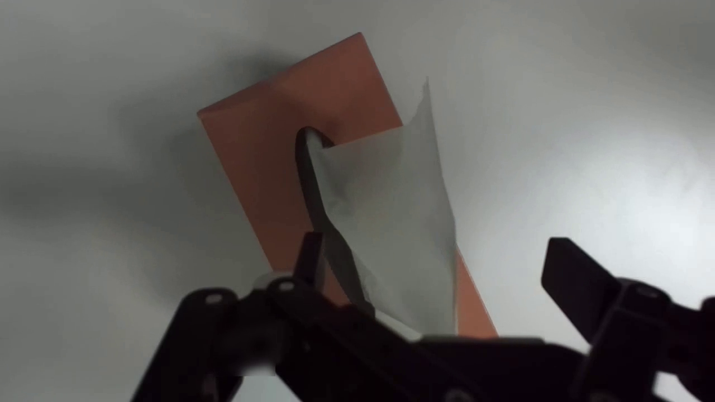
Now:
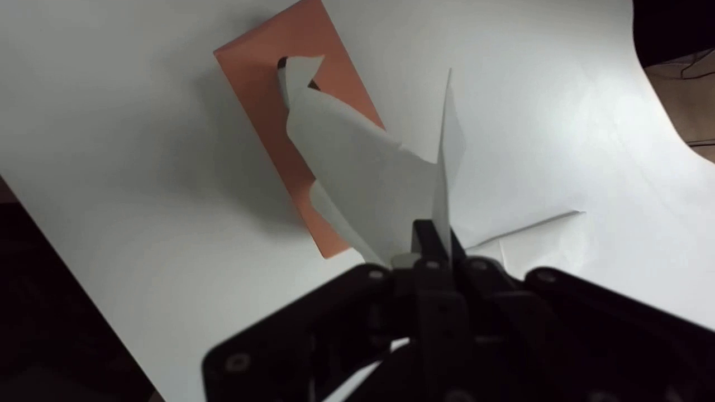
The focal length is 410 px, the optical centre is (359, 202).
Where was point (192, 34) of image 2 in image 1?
[173, 76]
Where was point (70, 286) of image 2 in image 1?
out of view
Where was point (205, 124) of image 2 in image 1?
[183, 197]
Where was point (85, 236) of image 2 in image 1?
[2, 342]
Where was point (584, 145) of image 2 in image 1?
[695, 248]
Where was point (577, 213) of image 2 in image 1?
hidden
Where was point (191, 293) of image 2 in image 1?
out of view
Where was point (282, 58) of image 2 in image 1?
[304, 128]
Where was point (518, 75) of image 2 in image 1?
[610, 152]
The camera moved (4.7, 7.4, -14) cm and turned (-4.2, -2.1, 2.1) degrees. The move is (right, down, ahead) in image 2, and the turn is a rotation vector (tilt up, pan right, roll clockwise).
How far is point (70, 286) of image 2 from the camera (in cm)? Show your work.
In image 1: out of view, so can't triangulate
Depth by eye ≈ 61.6 cm
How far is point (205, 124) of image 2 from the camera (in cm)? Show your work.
In image 1: (183, 197)
Lens distortion: small
Without the rotation = (183, 197) rotated by (4.2, 2.1, -2.1) degrees = (199, 173)
Shift in y = 173 - 124 = 49 px
Pixels from centre = 173 - 202 = -29 px
Depth = (focal length · move down - pixels from centre · move ahead) / shift = (410 · 7.4 - (-29) · (-14)) / 49 = (3034 - 406) / 49 = 2628 / 49 = 53.6 cm
